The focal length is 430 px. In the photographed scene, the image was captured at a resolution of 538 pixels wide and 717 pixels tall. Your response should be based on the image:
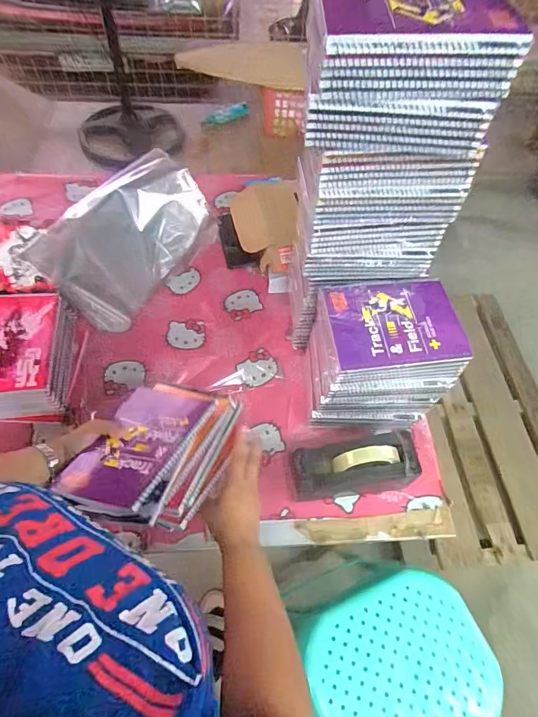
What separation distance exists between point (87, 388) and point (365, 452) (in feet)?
1.67

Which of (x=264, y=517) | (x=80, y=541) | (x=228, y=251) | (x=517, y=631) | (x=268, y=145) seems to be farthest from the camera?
(x=268, y=145)

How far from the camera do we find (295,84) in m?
1.64

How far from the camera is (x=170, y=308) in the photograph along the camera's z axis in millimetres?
927

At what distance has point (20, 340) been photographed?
75.1 cm

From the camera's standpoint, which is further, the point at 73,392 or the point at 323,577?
the point at 323,577

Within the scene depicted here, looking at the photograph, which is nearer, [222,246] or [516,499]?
[222,246]

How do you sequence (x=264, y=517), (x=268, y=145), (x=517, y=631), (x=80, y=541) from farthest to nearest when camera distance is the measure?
(x=268, y=145) > (x=517, y=631) > (x=264, y=517) > (x=80, y=541)

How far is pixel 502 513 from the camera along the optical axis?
1.35m

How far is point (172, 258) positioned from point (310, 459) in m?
0.54

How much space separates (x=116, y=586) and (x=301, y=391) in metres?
0.58

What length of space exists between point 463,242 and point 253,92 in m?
1.15

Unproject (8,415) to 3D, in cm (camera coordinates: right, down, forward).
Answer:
(-45.3, 9.9, 75.0)

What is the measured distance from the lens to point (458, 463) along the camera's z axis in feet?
4.63

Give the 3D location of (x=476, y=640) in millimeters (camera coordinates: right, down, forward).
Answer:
(365, 496, 758)

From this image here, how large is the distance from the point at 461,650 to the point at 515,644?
1.916 ft

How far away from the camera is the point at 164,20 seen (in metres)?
2.07

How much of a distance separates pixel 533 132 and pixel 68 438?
108.19 inches

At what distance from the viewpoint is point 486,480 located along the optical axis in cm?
139.7

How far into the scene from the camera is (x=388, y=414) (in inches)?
30.35

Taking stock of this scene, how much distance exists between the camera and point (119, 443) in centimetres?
61.3

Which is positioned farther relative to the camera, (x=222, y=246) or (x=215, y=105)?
(x=215, y=105)

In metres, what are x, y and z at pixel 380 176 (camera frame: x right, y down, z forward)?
(0.141, -0.229, 0.544)
